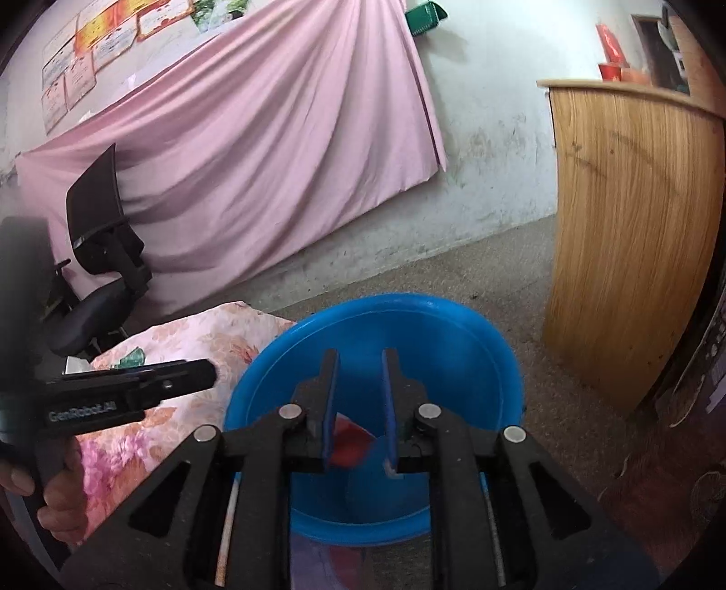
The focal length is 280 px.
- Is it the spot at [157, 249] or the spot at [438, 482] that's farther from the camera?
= spot at [157, 249]
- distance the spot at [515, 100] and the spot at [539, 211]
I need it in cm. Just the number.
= 66.8
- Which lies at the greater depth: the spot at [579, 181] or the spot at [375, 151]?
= spot at [375, 151]
